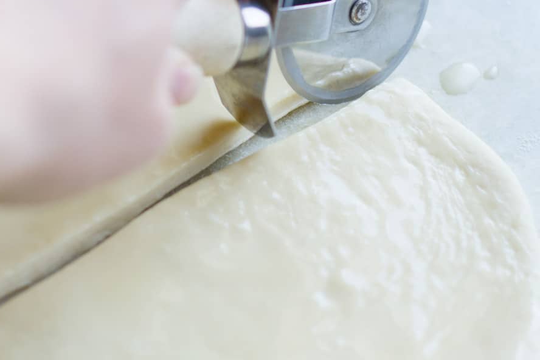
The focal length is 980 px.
The pizza cutter is how far from the camera?
306 mm.
